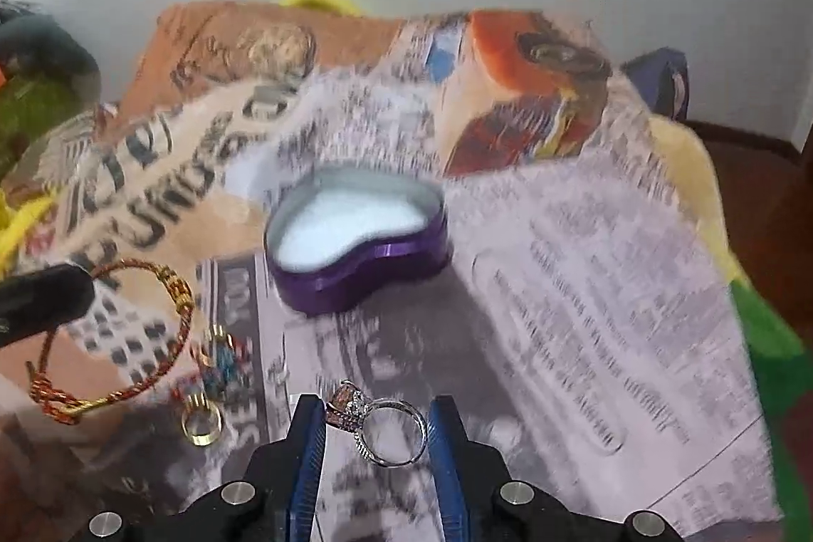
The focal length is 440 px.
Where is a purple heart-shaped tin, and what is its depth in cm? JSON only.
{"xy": [358, 251], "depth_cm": 21.7}
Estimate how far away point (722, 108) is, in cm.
119.6
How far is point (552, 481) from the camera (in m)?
0.14
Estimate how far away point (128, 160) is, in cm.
35.2
